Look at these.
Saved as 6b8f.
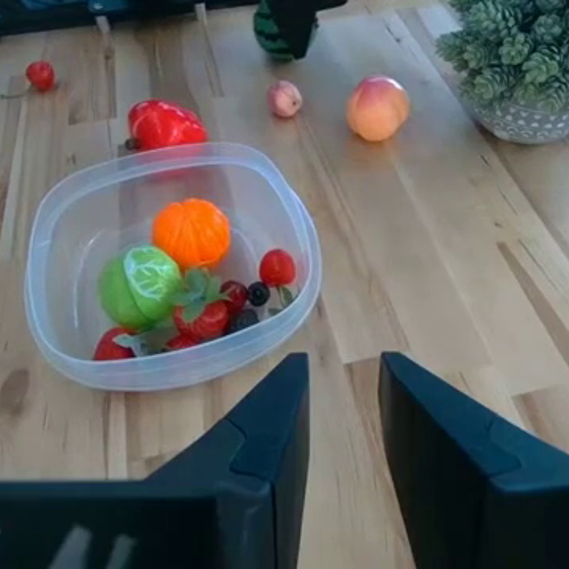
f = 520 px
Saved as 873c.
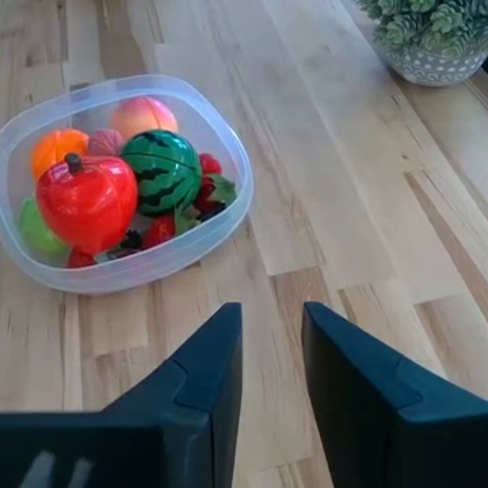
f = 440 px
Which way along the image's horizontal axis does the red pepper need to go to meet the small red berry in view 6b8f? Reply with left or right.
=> right
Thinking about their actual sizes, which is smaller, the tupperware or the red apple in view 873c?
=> the red apple
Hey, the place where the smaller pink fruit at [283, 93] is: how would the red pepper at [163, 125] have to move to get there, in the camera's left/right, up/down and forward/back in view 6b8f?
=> right: 8.9 cm, up: 4.8 cm and forward: 6.4 cm
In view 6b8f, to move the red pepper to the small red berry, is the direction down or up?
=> down
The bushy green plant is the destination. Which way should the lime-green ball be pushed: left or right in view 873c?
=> right
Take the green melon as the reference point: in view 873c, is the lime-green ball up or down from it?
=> down
